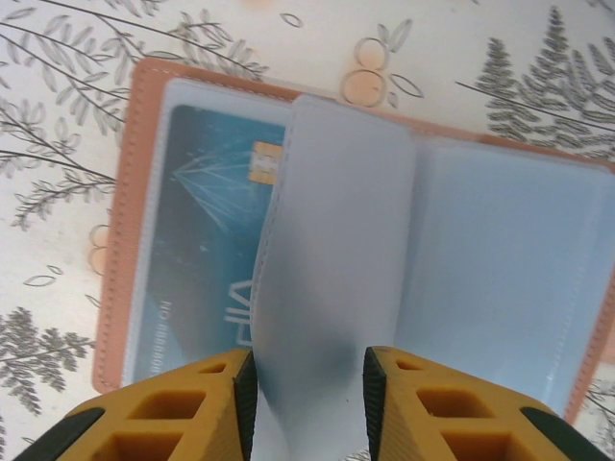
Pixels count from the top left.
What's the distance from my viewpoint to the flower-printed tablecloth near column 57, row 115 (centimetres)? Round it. 11 cm
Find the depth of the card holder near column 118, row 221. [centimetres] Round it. 11 cm
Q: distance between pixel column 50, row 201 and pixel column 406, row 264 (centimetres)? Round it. 11 cm
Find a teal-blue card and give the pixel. column 192, row 240
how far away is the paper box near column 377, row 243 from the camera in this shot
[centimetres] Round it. I'd need a view that shows the paper box, and this one doesn't.
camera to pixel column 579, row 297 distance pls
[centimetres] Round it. 12 cm
